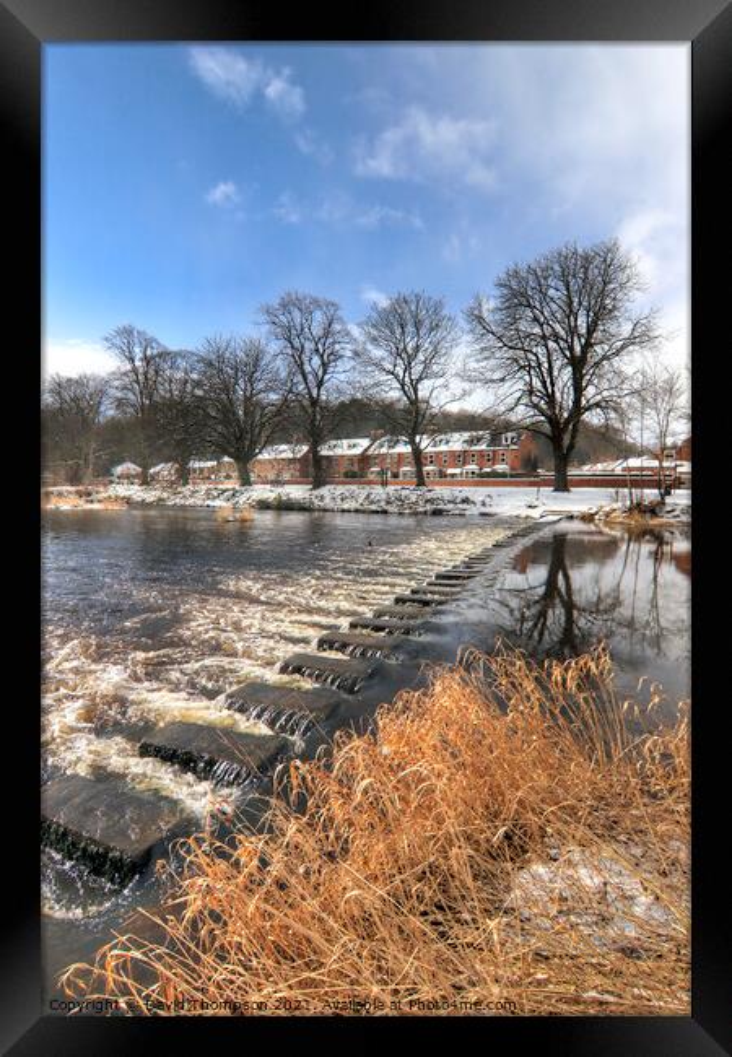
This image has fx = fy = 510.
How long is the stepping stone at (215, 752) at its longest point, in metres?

0.85 m

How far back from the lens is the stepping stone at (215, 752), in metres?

3.07 m

